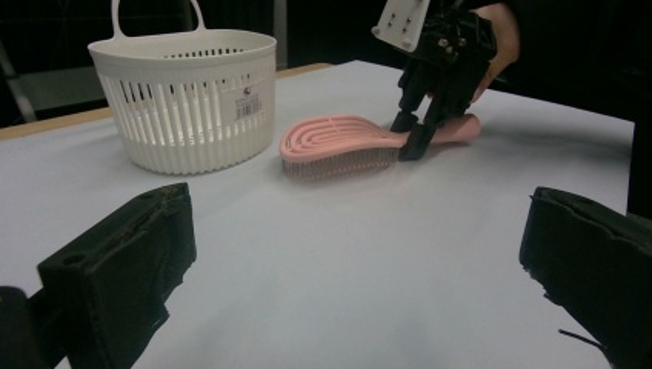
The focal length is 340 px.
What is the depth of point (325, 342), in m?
0.170
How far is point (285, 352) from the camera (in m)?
0.163
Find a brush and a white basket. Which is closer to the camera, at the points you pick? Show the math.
Brush: pixel (334, 145), depth ≈ 29.8 cm
White basket: pixel (186, 80), depth ≈ 24.9 cm
Depths: 24.9 < 29.8
Closer to the camera: white basket
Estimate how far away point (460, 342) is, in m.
0.173
